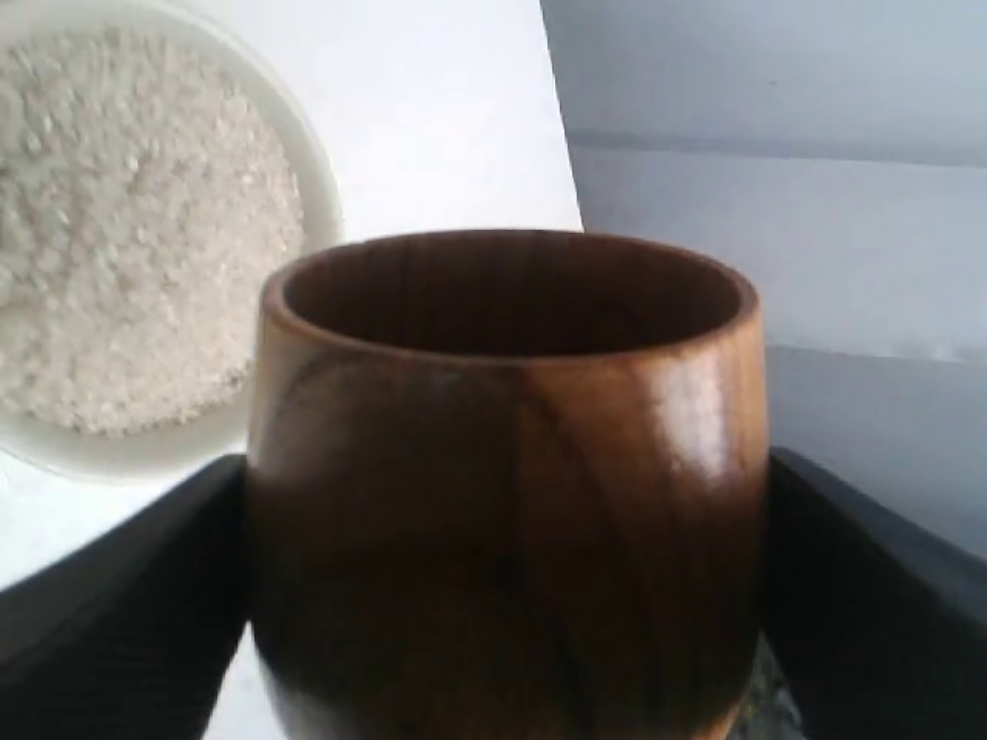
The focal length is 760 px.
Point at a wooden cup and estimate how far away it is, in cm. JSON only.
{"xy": [509, 464], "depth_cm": 7.6}
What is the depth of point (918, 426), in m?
0.63
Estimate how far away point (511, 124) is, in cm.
42.3
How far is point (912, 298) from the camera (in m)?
0.56
